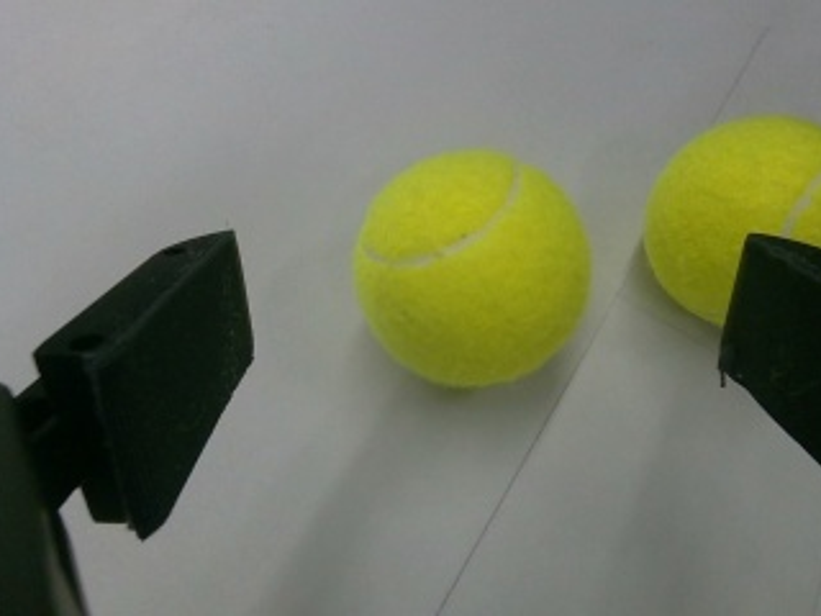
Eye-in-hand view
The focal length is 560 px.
<question>Would you mind estimating how wide the tennis ball at pixel (x=473, y=252) is?</question>
<answer>6.1 cm</answer>
<question>The tennis ball at pixel (x=473, y=252) — depth?</question>
<answer>13.1 cm</answer>
